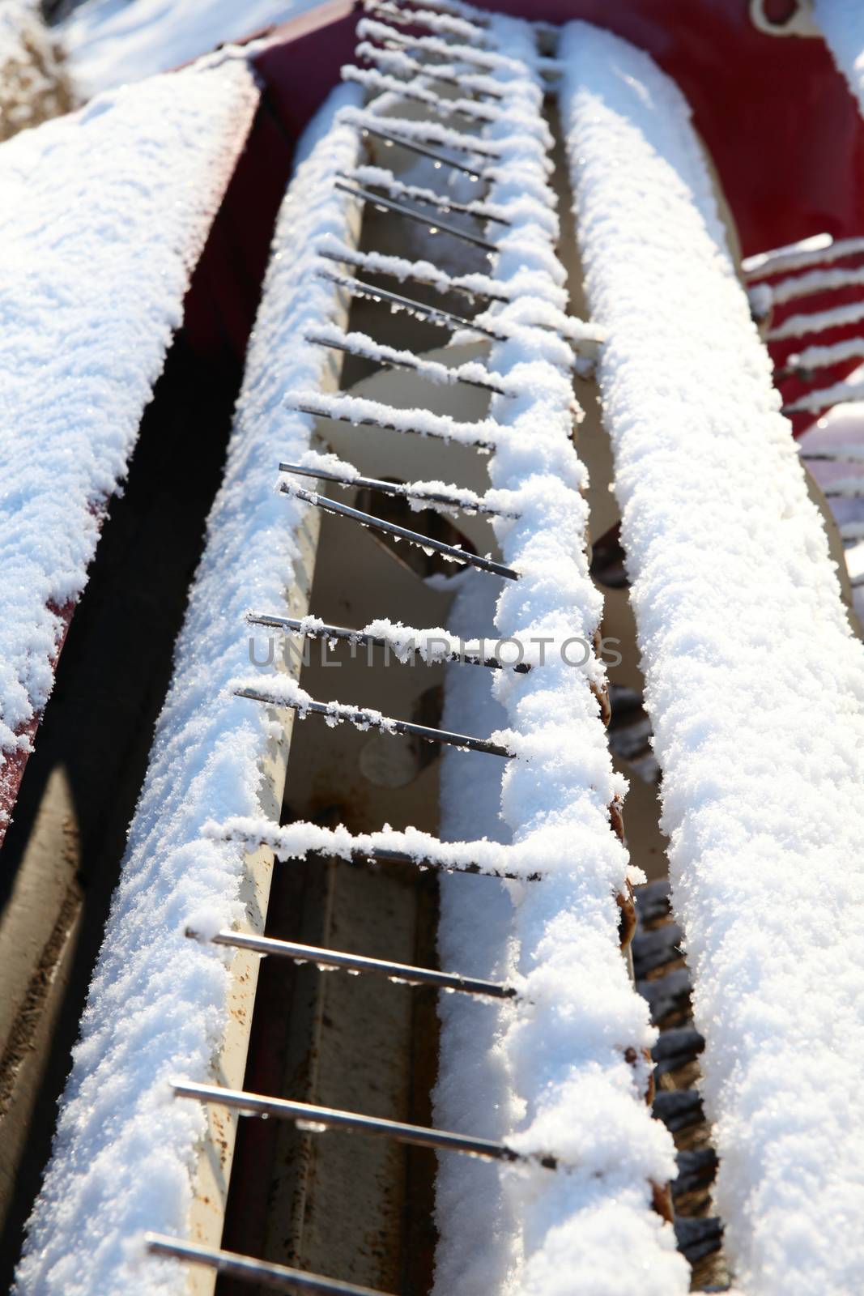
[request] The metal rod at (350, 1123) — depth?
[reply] roughly 63.4 centimeters
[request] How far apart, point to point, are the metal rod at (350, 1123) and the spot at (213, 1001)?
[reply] roughly 10.8 centimeters
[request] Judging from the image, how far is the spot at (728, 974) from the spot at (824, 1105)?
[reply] roughly 8.0 centimeters
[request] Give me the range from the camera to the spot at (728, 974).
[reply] roughly 69.0 centimeters
